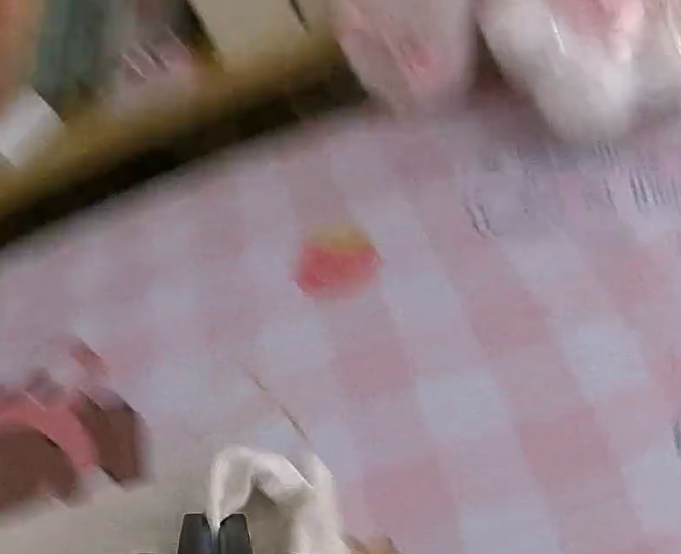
How much more distant from the viewpoint is the spot at pixel (41, 279) than the spot at pixel (275, 246)? [mm] -> 50 mm.
Estimate the distance that separates the spot at pixel (94, 62) and the spot at pixel (275, 246). [mm] -> 208 mm.
please estimate depth for the spot at pixel (219, 73)
[mm] -> 373 mm.
Range to the spot at pixel (506, 505)? [mm] -> 183 mm.
Okay, the spot at pixel (187, 156) versus the spot at pixel (388, 42): which one's closer to the camera? -> The spot at pixel (388, 42).
Tell me how far into the scene the spot at pixel (94, 62) sits, measured from the camera. [mm] -> 400 mm.
